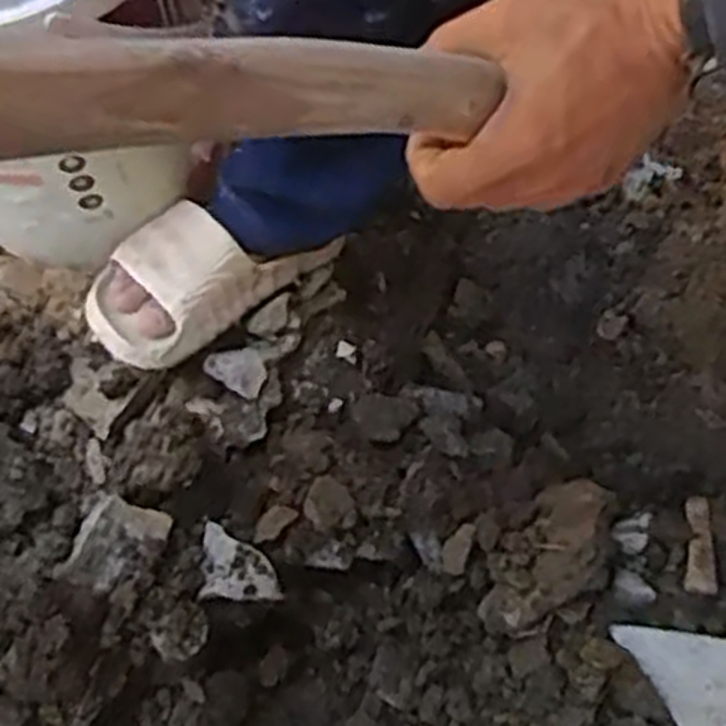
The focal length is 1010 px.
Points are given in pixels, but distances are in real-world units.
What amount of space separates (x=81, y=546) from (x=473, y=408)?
414 mm

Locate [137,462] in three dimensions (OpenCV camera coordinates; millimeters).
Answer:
(-193, 86, 863)

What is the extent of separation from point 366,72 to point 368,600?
669mm

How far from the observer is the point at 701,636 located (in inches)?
35.49

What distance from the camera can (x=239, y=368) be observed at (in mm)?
951

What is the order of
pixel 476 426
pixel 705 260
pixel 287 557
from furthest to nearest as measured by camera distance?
pixel 705 260, pixel 476 426, pixel 287 557

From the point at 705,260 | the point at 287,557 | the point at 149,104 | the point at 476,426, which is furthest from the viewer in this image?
the point at 705,260

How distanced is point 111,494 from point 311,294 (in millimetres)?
289

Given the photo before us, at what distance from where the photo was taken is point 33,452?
882mm

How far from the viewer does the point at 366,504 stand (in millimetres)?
947

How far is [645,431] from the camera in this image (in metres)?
1.090

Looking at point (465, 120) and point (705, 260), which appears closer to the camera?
point (465, 120)

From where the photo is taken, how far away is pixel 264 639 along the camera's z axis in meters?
0.967

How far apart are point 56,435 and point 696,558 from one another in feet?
1.982

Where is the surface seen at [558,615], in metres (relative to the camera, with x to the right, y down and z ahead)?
(0.180, 0.232, 0.923)

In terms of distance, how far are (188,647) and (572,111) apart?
1.939ft

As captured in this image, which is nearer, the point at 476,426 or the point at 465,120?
the point at 465,120

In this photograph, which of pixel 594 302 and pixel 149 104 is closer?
pixel 149 104

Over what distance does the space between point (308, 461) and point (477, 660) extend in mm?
249

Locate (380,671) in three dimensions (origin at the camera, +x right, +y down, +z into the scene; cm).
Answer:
(1.6, 29.4, 95.5)

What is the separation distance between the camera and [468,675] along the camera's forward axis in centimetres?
94.6

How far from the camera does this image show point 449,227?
1.195 meters

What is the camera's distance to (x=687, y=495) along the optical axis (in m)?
1.010
